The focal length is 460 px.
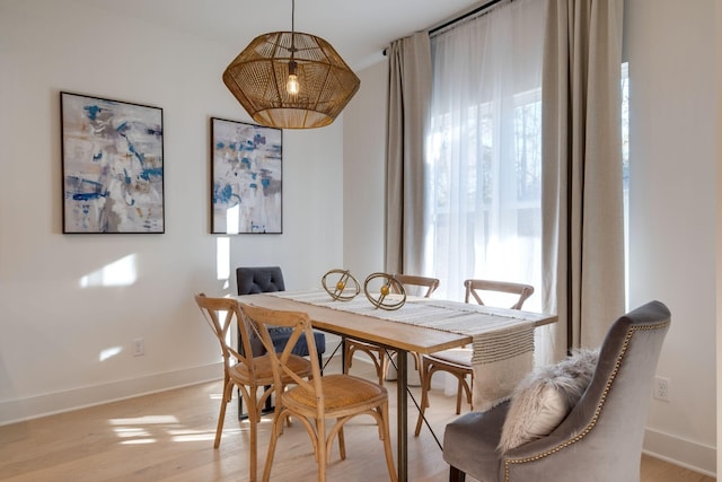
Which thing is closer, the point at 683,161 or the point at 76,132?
the point at 683,161

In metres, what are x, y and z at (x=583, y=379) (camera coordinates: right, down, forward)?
(0.70, 0.43, 1.44)

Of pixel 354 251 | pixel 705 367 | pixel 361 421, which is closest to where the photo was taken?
pixel 705 367

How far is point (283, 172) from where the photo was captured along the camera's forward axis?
13.5ft

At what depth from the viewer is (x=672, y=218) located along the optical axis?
230cm

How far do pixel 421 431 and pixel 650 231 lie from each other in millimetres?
1660

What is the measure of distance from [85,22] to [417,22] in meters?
2.32

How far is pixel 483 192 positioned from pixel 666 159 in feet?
3.73

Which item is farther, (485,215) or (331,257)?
(331,257)

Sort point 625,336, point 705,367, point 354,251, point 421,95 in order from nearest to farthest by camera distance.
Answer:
1. point 625,336
2. point 705,367
3. point 421,95
4. point 354,251

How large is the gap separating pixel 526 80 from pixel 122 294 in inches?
123

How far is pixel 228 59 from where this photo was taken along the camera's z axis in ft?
12.5

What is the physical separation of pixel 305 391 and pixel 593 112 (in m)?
2.05

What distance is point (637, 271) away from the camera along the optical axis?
7.98 ft

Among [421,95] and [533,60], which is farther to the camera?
[421,95]

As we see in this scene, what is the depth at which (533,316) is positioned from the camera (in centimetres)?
209

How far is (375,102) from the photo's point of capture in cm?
418

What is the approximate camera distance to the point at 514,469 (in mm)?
1363

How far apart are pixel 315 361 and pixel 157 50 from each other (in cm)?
285

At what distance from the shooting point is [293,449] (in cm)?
246

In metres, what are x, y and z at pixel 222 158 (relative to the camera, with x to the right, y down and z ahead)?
(-1.12, -0.67, 3.72)

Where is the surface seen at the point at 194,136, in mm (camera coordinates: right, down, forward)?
(-1309, -825, 3615)

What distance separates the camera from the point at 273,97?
7.13 ft
